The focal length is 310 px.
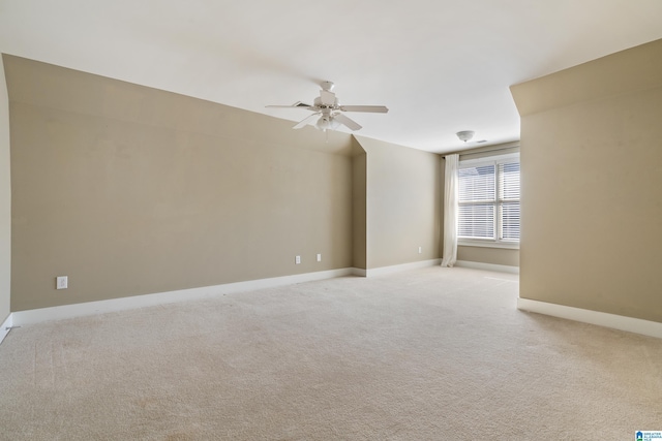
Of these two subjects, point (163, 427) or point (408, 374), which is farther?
point (408, 374)

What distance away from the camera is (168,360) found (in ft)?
7.94

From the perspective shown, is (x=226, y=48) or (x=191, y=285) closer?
(x=226, y=48)

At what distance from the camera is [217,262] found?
446 cm

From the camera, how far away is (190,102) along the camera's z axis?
3812 mm

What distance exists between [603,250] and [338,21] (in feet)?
11.1

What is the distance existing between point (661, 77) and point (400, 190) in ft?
13.1

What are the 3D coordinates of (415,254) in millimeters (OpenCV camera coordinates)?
(1813, 734, 6770)

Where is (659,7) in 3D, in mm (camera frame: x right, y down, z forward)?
(2210, -1434, 2119)

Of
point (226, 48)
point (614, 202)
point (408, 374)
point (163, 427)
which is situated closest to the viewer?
point (163, 427)

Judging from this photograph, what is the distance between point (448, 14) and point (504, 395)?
2558mm

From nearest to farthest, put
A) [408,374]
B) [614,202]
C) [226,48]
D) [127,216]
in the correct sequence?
[408,374] → [226,48] → [614,202] → [127,216]

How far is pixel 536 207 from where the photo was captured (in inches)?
144

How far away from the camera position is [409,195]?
6629 millimetres

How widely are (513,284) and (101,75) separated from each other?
6.12 m

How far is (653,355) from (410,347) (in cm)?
188

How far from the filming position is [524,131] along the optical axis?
3.74 metres

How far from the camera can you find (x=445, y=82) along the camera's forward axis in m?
3.33

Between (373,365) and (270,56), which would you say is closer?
(373,365)

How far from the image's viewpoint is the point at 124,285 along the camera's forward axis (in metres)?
3.74

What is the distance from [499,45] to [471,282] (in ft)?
12.4

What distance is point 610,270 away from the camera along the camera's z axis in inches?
125

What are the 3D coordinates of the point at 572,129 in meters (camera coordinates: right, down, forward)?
(2.60, -0.98, 3.39)
